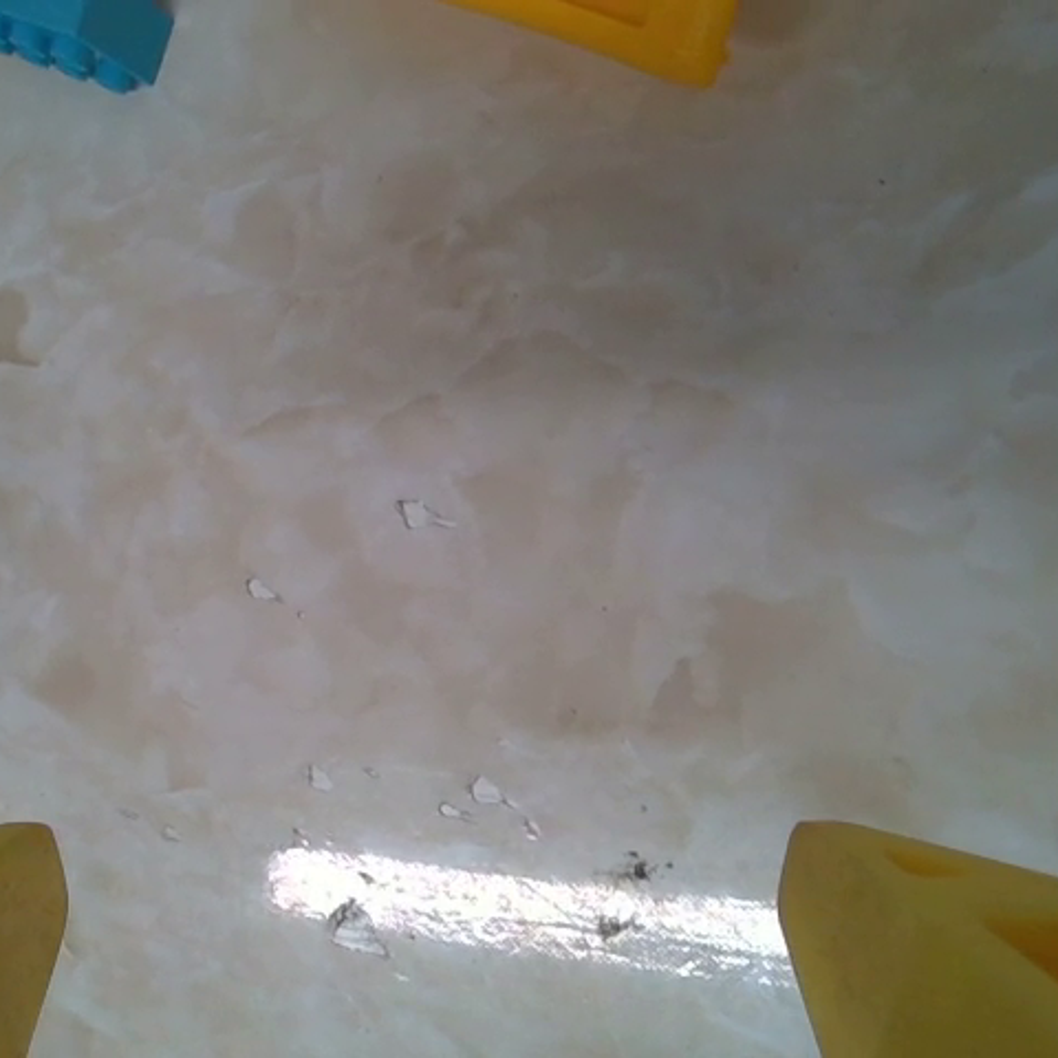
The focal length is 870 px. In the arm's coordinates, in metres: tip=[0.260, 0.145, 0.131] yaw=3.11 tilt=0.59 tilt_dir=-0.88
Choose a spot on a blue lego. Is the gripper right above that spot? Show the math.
Blue lego: at (111, 42)
Going straight down, the gripper lands at: (626, 676)
Gap right in the image ≈ -0.132 m
Gap up in the image ≈ 0.166 m
Image right, in the arm's axes = (cos(yaw), sin(yaw)) = (cos(3.11), sin(3.11)) = (-1.000, 0.032)
Image up, in the arm's axes = (-sin(yaw), cos(yaw)) = (-0.032, -1.000)
Move = gap right × image right + gap up × image up = -0.132 × (-1.000, 0.032) + 0.166 × (-0.032, -1.000) = (0.127, -0.170) m
New position = tip + move = (0.260, 0.145) + (0.127, -0.170) = (0.387, -0.025) m
Length of the move = √(0.127² + (-0.170)²) = 0.212 m
Lined up (within 0.02 m)? 0.212 ≥ 0.02, so no
